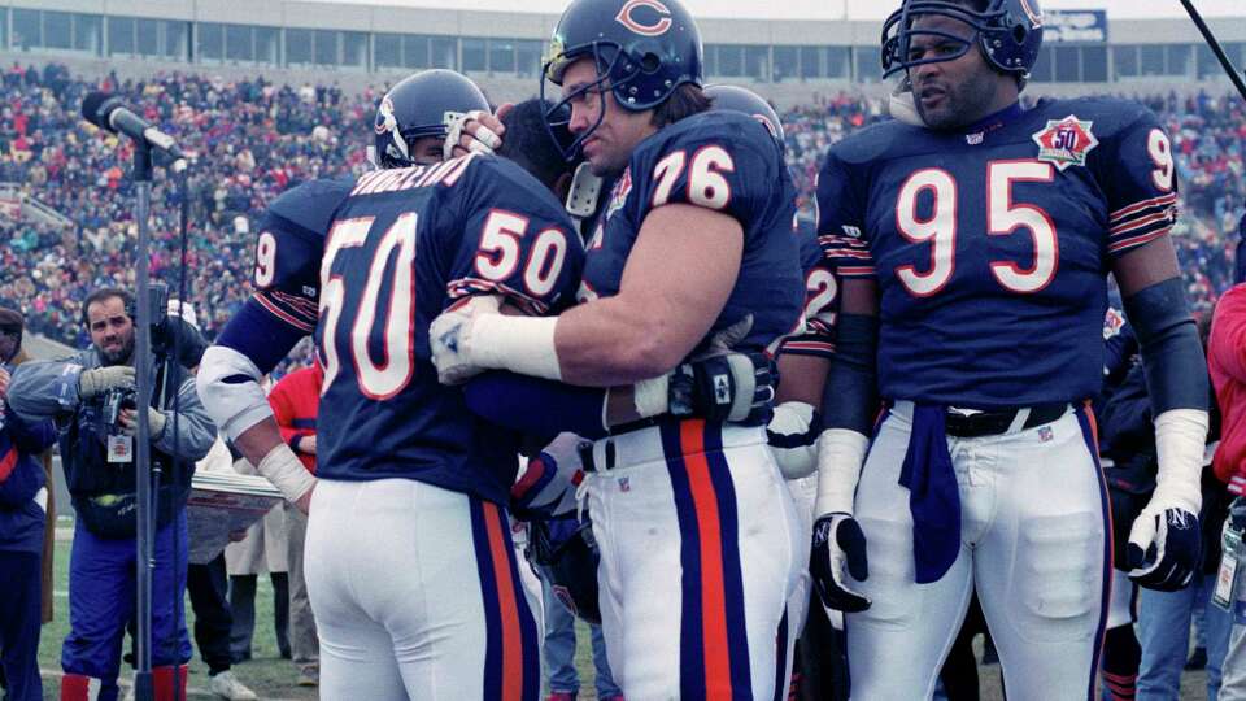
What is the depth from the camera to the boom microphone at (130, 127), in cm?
576.2
